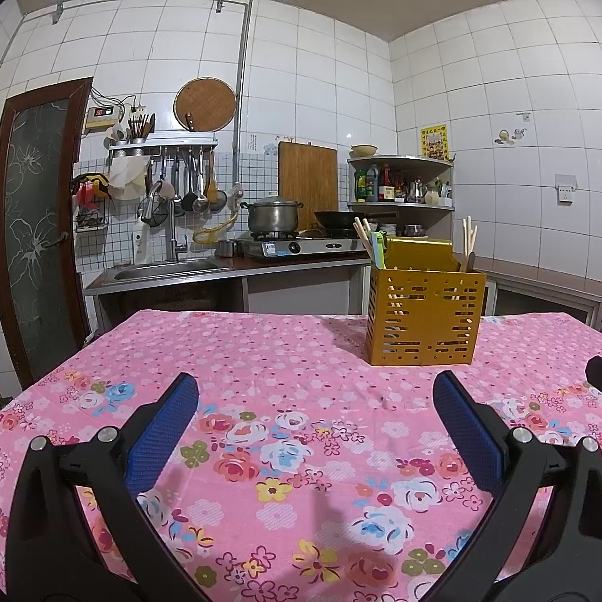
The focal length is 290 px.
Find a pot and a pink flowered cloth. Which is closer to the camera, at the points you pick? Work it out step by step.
Pot: at (268, 216), depth ≈ 127.8 cm
Pink flowered cloth: at (315, 475), depth ≈ 18.9 cm
Compare the depths: 18.9 < 127.8
Answer: pink flowered cloth
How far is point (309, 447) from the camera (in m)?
0.221
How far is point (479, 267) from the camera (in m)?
1.186
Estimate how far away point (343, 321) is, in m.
0.520
